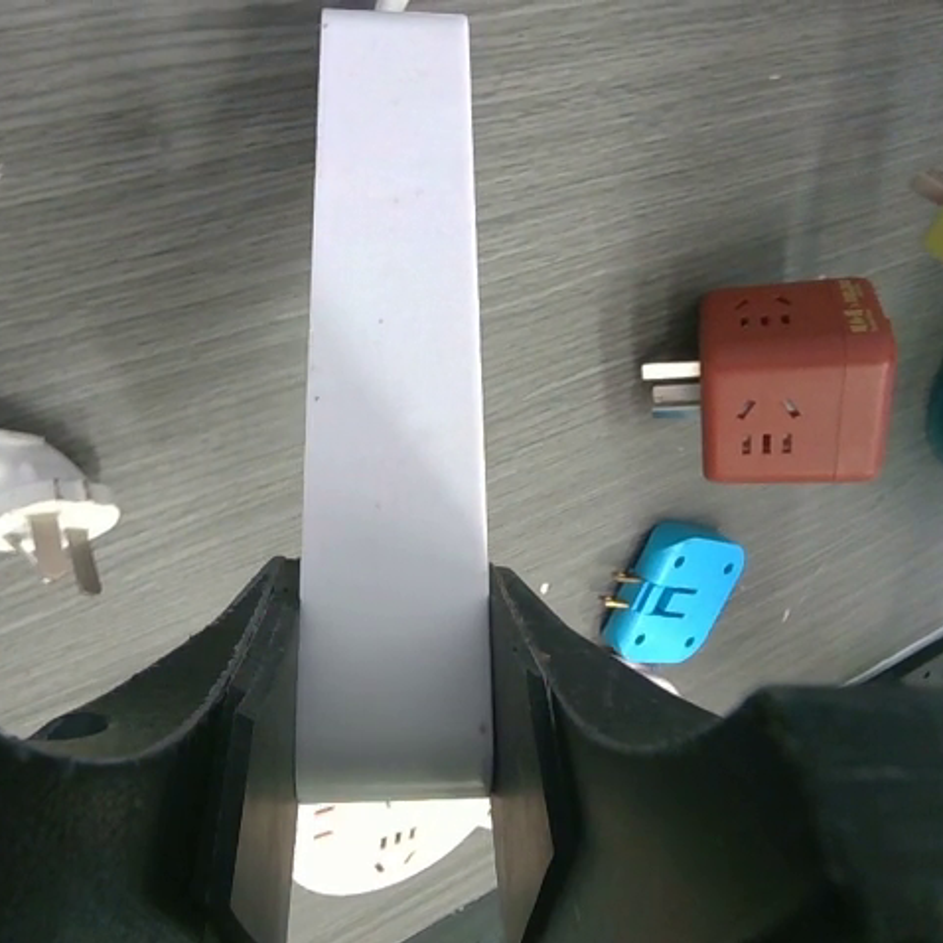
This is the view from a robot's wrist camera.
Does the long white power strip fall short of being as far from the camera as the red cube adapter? yes
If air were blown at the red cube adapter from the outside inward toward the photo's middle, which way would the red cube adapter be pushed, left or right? left
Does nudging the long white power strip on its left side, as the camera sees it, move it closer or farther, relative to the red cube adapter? closer
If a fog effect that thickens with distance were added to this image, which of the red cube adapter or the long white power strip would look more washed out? the red cube adapter
